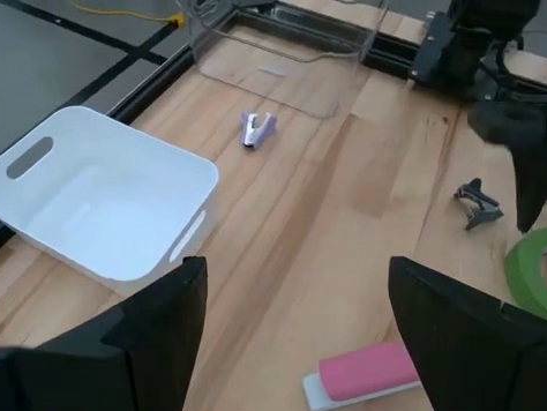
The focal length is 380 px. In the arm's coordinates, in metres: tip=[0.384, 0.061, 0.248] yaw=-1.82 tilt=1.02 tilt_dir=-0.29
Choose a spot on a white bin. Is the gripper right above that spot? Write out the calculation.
White bin: at (106, 202)
Where the gripper would land: below the image
Error right in the image ≈ -0.176 m
Error up in the image ≈ 0.213 m
Image right, in the arm's axes = (cos(yaw), sin(yaw)) = (cos(-1.82), sin(-1.82)) = (-0.247, -0.969)
Image up, in the arm's axes = (-sin(yaw), cos(yaw)) = (0.969, -0.247)
Move = error right × image right + error up × image up = -0.176 × (-0.247, -0.969) + 0.213 × (0.969, -0.247) = (0.250, 0.118) m
Goal = tip + move = (0.384, 0.061) + (0.250, 0.118) = (0.634, 0.179) m
Length of the move = √(0.250² + 0.118²) = 0.276 m
Lined up (within 0.02 m)? 0.276 ≥ 0.02, so no
